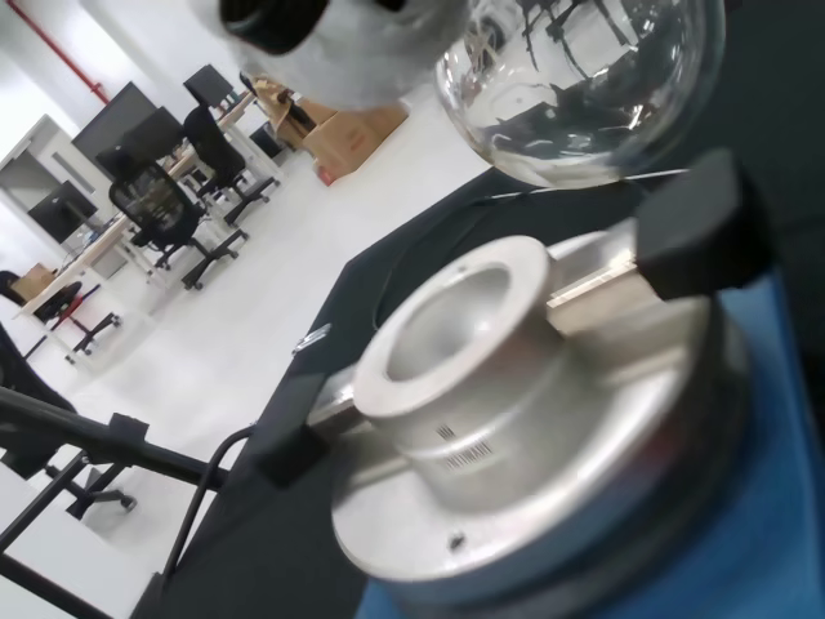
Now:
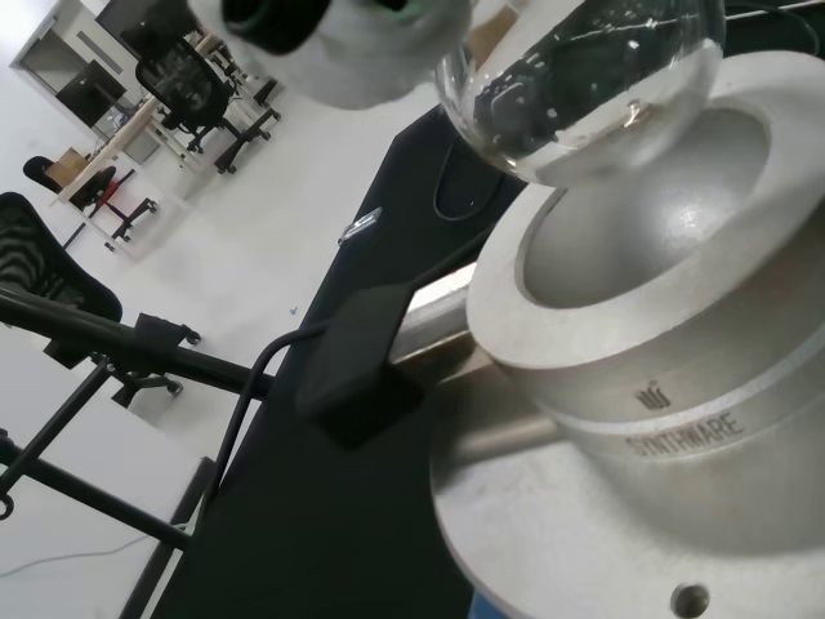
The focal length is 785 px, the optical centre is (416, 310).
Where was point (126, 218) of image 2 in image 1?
[89, 332]
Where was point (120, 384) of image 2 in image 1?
[73, 498]
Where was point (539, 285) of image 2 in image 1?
[396, 371]
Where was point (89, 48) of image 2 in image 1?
[63, 168]
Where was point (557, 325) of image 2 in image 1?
[397, 392]
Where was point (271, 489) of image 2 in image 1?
[222, 562]
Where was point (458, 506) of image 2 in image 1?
[346, 515]
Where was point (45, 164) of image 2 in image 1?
[11, 278]
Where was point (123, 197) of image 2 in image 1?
[87, 312]
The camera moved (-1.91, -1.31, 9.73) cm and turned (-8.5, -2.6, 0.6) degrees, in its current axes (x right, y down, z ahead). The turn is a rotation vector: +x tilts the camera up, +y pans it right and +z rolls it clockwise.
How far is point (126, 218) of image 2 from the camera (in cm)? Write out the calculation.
In image 1: (89, 332)
Lens distortion: small
Corrected for the turn = (89, 332) rotated by (8.5, 2.6, -0.6) degrees = (128, 219)
Parallax in x = 128 − 126 = 2 px, too small to triangulate
Depth ≈ 551.4 cm
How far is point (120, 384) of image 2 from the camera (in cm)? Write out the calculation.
In image 1: (73, 498)
Lens distortion: small
Corrected for the turn = (73, 498) rotated by (8.5, 2.6, -0.6) degrees = (124, 379)
Parallax in y = 379 − 384 = -5 px, too small to triangulate
Depth ≈ 296.8 cm
